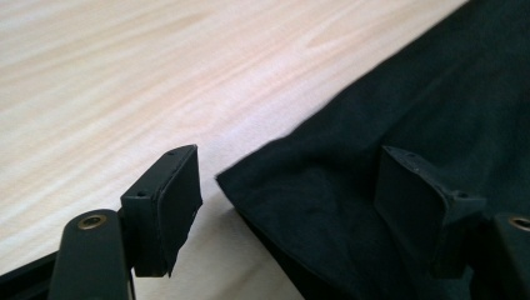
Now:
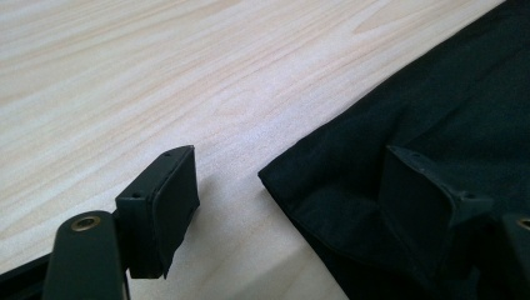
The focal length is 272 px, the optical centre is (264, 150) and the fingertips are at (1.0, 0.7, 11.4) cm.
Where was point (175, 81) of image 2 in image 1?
[141, 96]
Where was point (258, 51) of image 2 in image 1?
[219, 66]
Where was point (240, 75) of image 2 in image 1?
[202, 89]
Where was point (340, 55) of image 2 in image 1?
[294, 68]
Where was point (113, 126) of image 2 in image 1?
[81, 140]
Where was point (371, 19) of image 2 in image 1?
[324, 34]
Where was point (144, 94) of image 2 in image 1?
[111, 108]
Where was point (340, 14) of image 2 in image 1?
[295, 29]
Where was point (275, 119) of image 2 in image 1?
[234, 129]
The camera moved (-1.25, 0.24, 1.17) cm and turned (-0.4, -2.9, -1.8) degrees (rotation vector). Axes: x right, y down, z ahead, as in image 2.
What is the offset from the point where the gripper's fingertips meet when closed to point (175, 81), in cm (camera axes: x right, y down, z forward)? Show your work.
In image 1: (141, 96)
Lens distortion: small
Without the rotation = (141, 96) rotated by (0.4, 2.9, 1.8) degrees = (159, 92)
Disparity in x = 159 − 175 = -16 px
Pixels from centre = 159 − 264 = -105 px
Depth = (focal length × move right − pixels from centre × move ahead) / disparity = (272 × (-1.25) − (-105) × 1.17) / (-16) = (-340 − (-122.85)) / (-16) = -217.15 / (-16) = 13.6 cm
Right of the camera = (x − centre x) × depth / focal length = (175 − 264) × 13.6 / 272 = -4.4 cm
Down from the camera = (y − centre y) × depth / focal length = (81 − 150) × 13.6 / 272 = -3.4 cm
From the fingertips = (right, down, depth) − fingertips = (-4.4, -3.4, 13.6) − (1.0, 0.7, 11.4) = (-5.4, -4.1, 2.2) cm
Between the fingers? no
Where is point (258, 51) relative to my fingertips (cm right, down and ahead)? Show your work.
In image 1: (219, 66)
Lens distortion: small
Without the rotation = (219, 66) rotated by (0.4, 2.9, 1.8) degrees = (236, 63)
Disparity in x = 236 − 258 = -22 px
Pixels from centre = 236 − 264 = -28 px
Depth = (focal length × move right − pixels from centre × move ahead) / disparity = (272 × (-1.25) − (-28) × 1.17) / (-22) = (-340 − (-32.76)) / (-22) = -307.24 / (-22) = 14.0 cm
Right of the camera = (x − centre x) × depth / focal length = (258 − 264) × 14.0 / 272 = -0.3 cm
Down from the camera = (y − centre y) × depth / focal length = (51 − 150) × 14.0 / 272 = -5.1 cm
From the fingertips = (right, down, depth) − fingertips = (-0.3, -5.1, 14.0) − (1.0, 0.7, 11.4) = (-1.3, -5.8, 2.6) cm
Between the fingers? no
